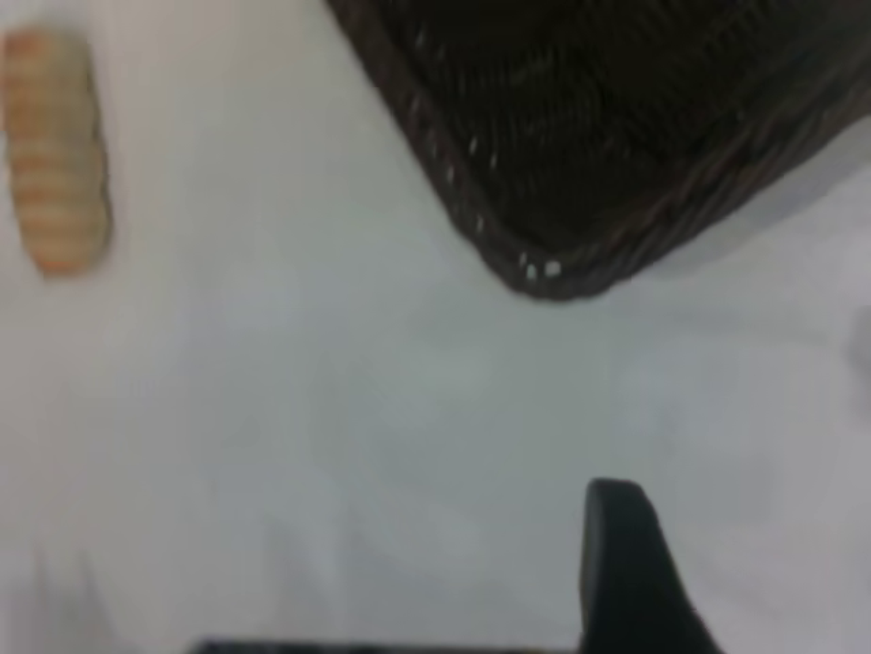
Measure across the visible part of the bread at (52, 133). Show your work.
True size ≈ 14.3 cm
Edge pixels: (40, 28), (69, 275)
Size in the image = √((69 - 40)² + (275 - 28)²) = 249 px
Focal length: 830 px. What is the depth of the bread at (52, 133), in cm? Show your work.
Depth = focal length × true size / size in the image = 830 × 14.3 / 249 = 47.7 cm
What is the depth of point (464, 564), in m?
0.40
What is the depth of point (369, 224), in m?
0.40
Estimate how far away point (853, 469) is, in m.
0.30
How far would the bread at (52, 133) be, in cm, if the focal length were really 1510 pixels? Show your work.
Depth = focal length × true size / size in the image = 1510 × 14.3 / 249 = 86.7 cm
